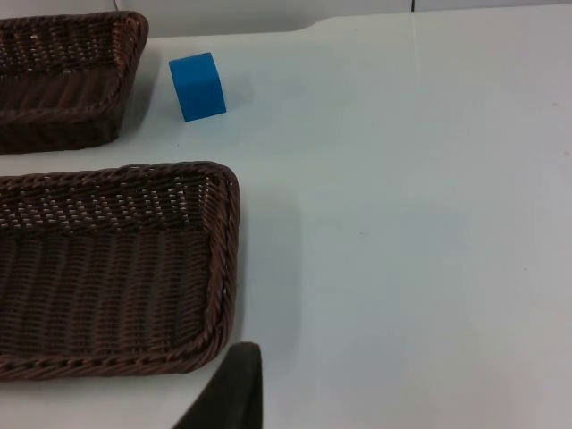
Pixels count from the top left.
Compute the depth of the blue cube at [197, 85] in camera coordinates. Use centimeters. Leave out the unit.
58.7

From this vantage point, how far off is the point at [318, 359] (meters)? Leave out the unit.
0.419

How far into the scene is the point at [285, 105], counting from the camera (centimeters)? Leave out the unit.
62.2

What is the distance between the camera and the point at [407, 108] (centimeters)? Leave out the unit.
59.8

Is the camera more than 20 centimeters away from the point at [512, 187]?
Yes

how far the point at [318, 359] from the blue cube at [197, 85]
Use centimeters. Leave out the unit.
32.8

